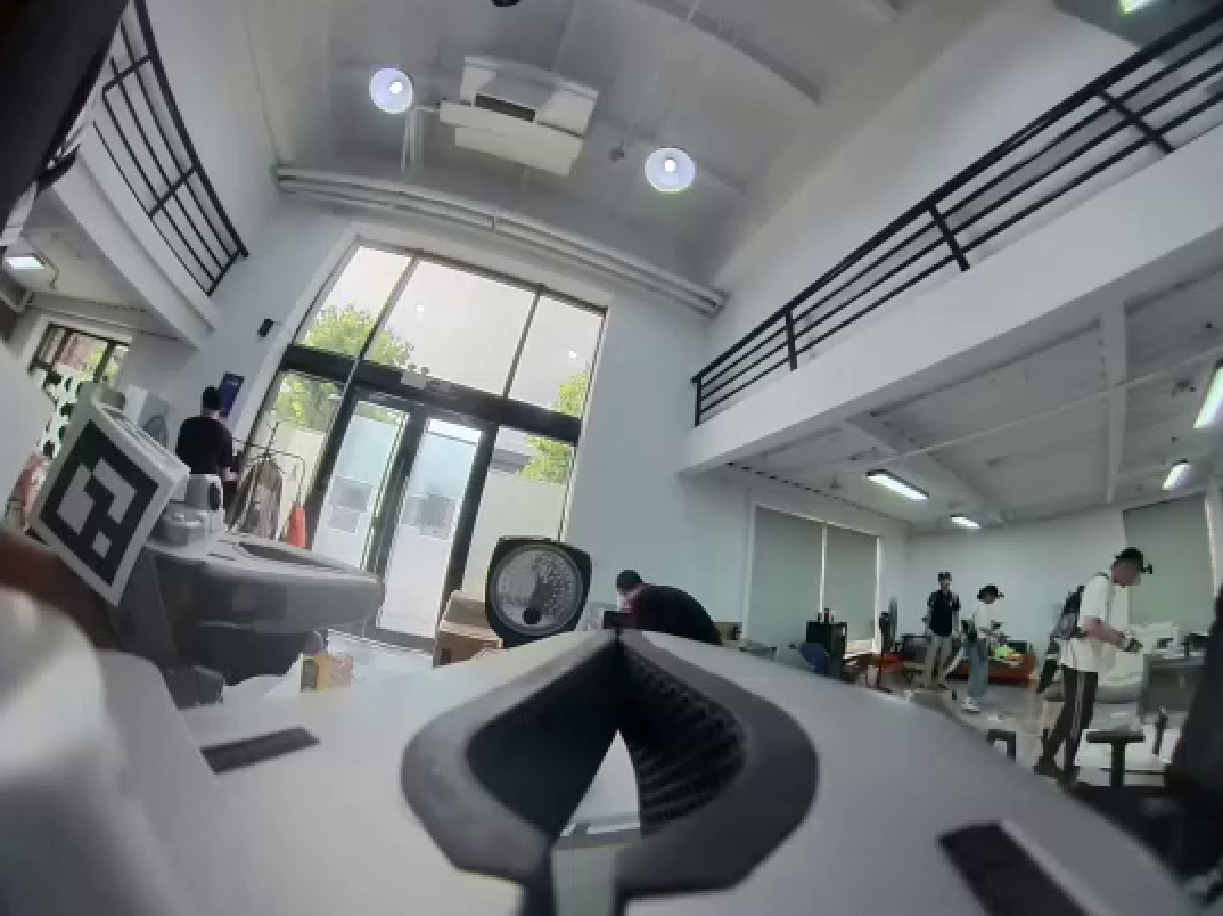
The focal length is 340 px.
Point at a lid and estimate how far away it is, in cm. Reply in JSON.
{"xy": [536, 591], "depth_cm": 81.8}
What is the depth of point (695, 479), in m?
3.985
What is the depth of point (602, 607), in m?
2.734
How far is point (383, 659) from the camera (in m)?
2.326
